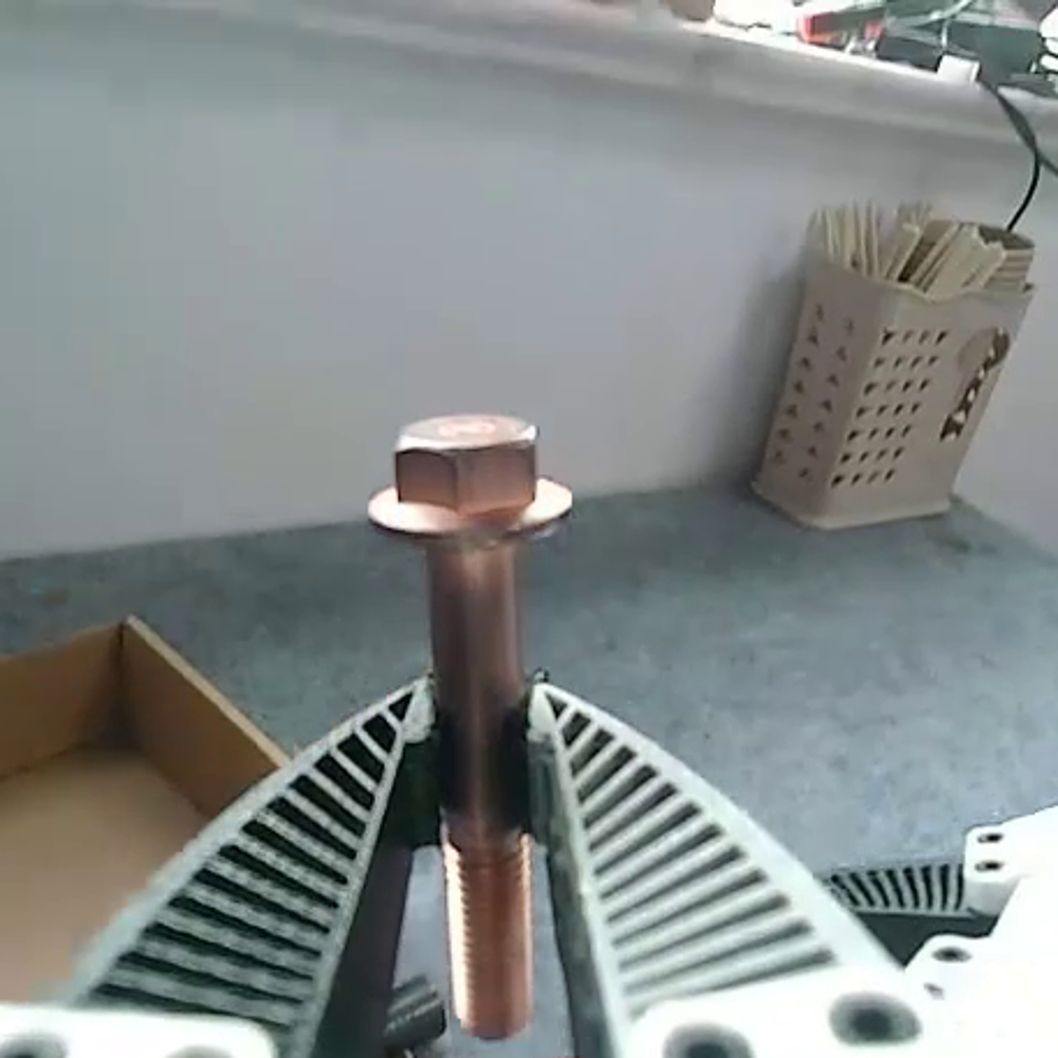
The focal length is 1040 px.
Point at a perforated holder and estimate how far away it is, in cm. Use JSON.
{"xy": [894, 369], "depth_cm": 66.3}
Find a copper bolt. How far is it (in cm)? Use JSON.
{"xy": [473, 498], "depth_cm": 11.2}
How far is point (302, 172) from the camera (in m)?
0.470
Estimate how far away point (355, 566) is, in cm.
54.0
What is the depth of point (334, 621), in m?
0.493
